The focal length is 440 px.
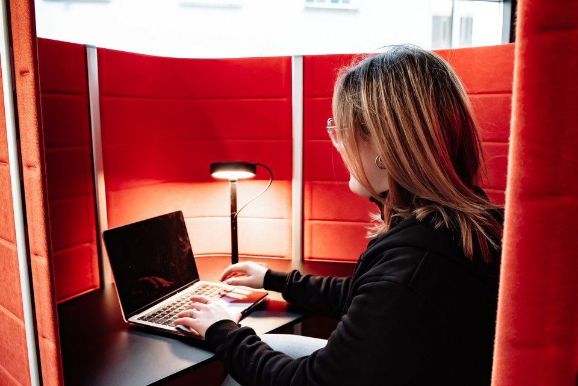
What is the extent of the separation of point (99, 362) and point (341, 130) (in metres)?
0.90

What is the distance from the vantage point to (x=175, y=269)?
5.30ft

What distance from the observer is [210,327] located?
1191mm

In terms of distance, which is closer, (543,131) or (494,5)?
(543,131)

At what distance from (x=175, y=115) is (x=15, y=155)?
1.28m

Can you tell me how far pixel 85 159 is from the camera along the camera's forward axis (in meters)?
1.66

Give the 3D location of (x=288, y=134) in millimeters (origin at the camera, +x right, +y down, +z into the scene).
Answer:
(-1, -280, 2094)

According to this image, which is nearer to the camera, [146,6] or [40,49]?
[40,49]

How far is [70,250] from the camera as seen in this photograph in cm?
162

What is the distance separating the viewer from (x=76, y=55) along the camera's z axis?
1.59m

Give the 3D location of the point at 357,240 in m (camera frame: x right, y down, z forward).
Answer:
(0.34, 0.23, 2.13)

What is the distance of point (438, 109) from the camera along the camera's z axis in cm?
96

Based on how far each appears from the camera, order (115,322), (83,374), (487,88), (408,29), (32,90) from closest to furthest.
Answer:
(32,90) < (83,374) < (115,322) < (487,88) < (408,29)

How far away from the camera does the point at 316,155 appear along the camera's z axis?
2092mm

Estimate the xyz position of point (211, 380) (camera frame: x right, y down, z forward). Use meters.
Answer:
(-0.35, 0.86, 1.99)

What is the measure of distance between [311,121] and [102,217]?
1.01 m

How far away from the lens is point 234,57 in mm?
2055

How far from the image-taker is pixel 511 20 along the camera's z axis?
2.42 meters

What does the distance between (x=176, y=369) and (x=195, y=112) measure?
4.17 ft

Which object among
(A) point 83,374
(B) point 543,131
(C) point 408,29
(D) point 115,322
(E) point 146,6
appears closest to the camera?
(B) point 543,131

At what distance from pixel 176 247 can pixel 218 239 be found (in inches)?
22.6

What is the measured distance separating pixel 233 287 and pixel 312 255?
0.67m

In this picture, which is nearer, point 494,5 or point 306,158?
point 306,158
